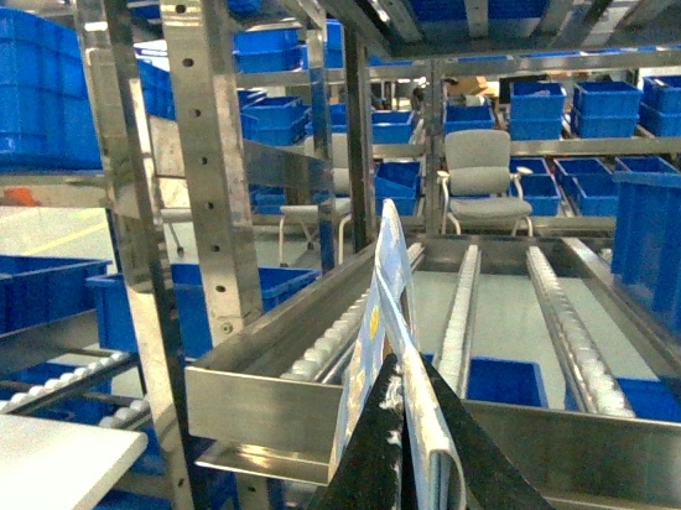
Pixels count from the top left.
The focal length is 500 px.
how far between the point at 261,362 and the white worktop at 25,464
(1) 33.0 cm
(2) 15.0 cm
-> (1) 33.0 cm
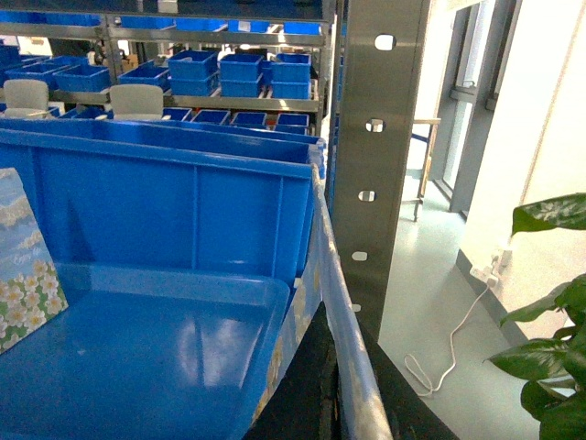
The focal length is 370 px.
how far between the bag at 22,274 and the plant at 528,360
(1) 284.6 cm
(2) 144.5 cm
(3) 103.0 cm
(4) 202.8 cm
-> (3) 103.0 cm
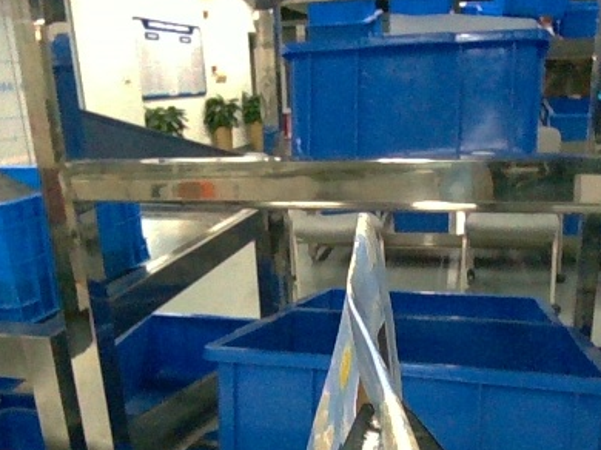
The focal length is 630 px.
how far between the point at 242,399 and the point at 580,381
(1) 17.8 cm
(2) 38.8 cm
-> (2) 38.8 cm
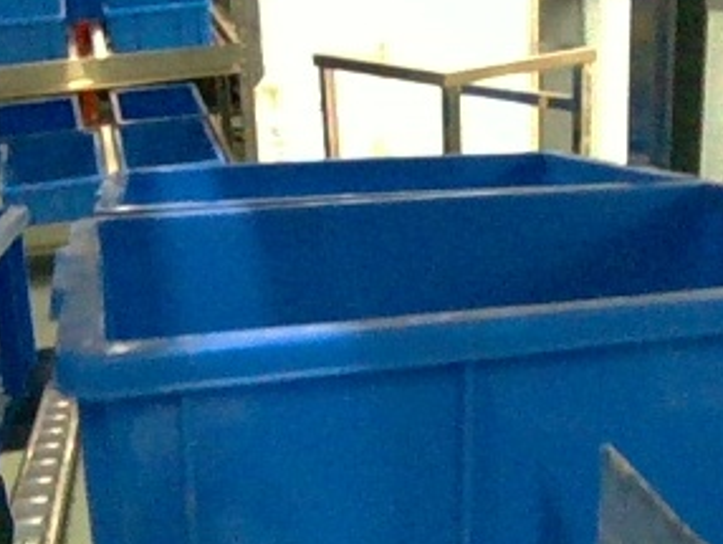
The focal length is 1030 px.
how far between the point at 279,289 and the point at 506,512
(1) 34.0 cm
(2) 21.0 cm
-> (1) 34.0 cm
